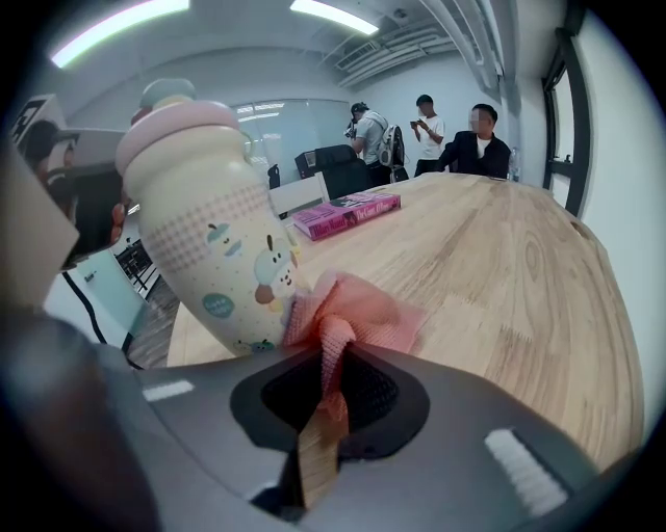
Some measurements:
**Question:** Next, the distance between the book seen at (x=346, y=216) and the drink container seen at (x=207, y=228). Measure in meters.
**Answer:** The real-world distance between the book seen at (x=346, y=216) and the drink container seen at (x=207, y=228) is approximately 0.281 meters.

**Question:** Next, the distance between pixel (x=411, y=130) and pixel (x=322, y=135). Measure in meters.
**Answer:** The real-world distance between pixel (x=411, y=130) and pixel (x=322, y=135) is approximately 1.783 meters.

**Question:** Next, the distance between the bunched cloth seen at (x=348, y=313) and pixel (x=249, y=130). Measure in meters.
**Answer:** The real-world distance between the bunched cloth seen at (x=348, y=313) and pixel (x=249, y=130) is approximately 3.275 meters.

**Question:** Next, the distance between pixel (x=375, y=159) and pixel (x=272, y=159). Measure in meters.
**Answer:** The real-world distance between pixel (x=375, y=159) and pixel (x=272, y=159) is approximately 1.952 meters.

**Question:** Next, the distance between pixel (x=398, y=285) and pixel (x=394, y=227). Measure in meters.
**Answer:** The real-world distance between pixel (x=398, y=285) and pixel (x=394, y=227) is approximately 0.154 meters.

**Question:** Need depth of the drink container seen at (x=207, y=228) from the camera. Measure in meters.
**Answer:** In camera coordinates, the drink container seen at (x=207, y=228) has a depth of 0.049 meters.

